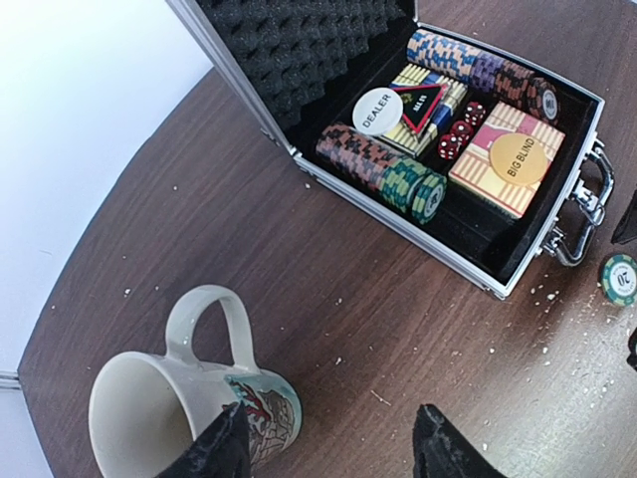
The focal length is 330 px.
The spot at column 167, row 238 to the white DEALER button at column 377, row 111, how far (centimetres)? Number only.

26.3

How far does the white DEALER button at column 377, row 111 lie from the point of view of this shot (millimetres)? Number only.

268

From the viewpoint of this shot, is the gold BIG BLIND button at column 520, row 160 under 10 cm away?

no

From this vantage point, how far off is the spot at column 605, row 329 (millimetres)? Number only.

188

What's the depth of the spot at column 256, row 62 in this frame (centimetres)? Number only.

20.2

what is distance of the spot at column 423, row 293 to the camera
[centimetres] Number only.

24.7

